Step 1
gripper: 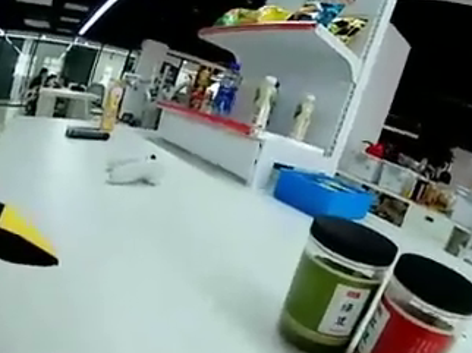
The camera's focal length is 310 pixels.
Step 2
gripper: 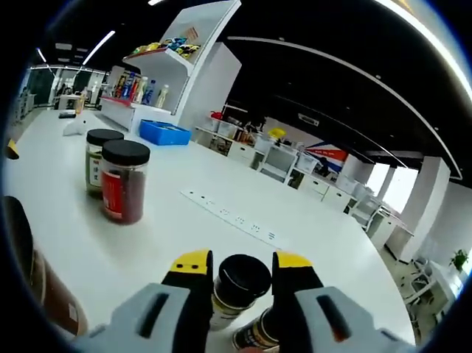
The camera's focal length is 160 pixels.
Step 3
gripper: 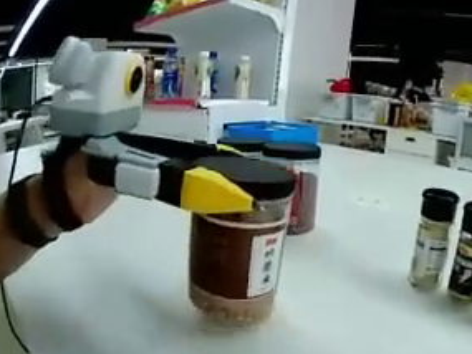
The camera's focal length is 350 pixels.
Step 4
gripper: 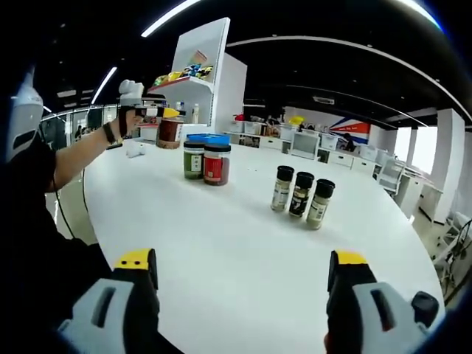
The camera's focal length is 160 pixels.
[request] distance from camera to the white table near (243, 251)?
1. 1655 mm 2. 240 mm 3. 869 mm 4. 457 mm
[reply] 2
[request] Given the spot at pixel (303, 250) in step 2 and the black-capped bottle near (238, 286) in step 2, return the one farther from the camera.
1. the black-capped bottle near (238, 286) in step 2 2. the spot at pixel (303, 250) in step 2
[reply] 2
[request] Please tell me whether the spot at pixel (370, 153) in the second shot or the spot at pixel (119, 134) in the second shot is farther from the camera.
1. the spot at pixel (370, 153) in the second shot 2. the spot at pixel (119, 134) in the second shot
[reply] 1
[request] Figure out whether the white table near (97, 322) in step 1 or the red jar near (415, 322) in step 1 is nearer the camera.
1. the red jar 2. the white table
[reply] 1
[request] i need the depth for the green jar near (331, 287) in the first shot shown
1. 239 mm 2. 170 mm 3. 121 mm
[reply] 1
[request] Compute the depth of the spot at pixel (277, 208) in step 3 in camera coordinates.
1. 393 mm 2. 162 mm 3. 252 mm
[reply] 3
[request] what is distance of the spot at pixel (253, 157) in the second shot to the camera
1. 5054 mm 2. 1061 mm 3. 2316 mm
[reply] 3
